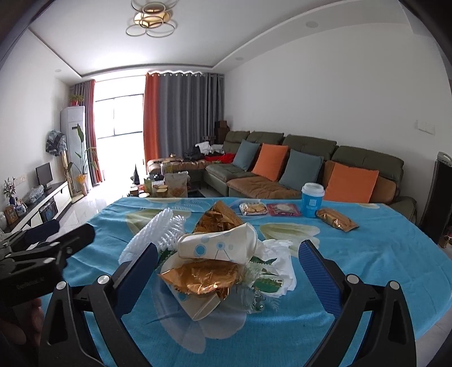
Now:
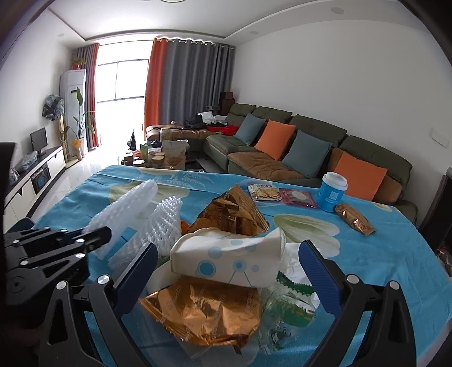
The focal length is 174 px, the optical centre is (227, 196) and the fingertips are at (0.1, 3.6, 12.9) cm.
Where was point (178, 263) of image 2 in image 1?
[182, 250]
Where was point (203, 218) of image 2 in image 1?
[199, 226]
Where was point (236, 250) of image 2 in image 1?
[218, 236]
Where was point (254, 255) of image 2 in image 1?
[229, 238]
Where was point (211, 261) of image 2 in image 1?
[203, 244]
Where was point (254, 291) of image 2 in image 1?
[234, 266]
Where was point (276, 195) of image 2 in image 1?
[262, 209]
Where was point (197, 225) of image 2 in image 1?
[195, 231]
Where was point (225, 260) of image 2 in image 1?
[211, 243]
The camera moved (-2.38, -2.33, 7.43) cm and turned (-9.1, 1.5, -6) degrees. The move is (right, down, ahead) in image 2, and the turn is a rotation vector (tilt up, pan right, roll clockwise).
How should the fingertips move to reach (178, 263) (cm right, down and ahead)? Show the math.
Same point in image 1: (182, 250)
Lens distortion: small
With the camera's turn undone = (182, 250) rotated by (9.1, -1.5, 6) degrees = (175, 216)
Parallax in y = 216 - 263 = -47 px
Pixels from centre = 216 - 196 = 20 px
Depth = (focal length * move down - pixels from centre * move ahead) / parallax = (174 * (-2.33) - 20 * 7.43) / (-47) = (-405.42 - 148.6) / (-47) = -554.02 / (-47) = 11.8 cm
Right of the camera ≈ -3.6 cm
Down from the camera ≈ 5.0 cm
Offset = (right, down, depth) - fingertips = (-3.6, 5.0, 11.8) - (0.1, 3.6, 12.9) = (-3.7, 1.4, -1.1) cm
Between the fingers? maybe
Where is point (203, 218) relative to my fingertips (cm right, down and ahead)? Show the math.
Same point in image 1: (199, 226)
Lens distortion: small
With the camera's turn undone = (199, 226) rotated by (9.1, -1.5, 6) degrees = (193, 195)
Parallax in y = 195 - 218 = -23 px
Pixels from centre = 195 - 196 = -1 px
Depth = (focal length * move down - pixels from centre * move ahead) / parallax = (174 * (-2.33) - (-1) * 7.43) / (-23) = (-405.42 - (-7.43)) / (-23) = -397.99 / (-23) = 17.3 cm
Right of the camera = (x - centre x) * depth / focal length = (203 - 227) * 17.3 / 174 = -2.4 cm
Down from the camera = (y - centre y) * depth / focal length = (218 - 196) * 17.3 / 174 = 2.2 cm
Offset = (right, down, depth) - fingertips = (-2.4, 2.2, 17.3) - (0.1, 3.6, 12.9) = (-2.5, -1.4, 4.4) cm
Between the fingers? no
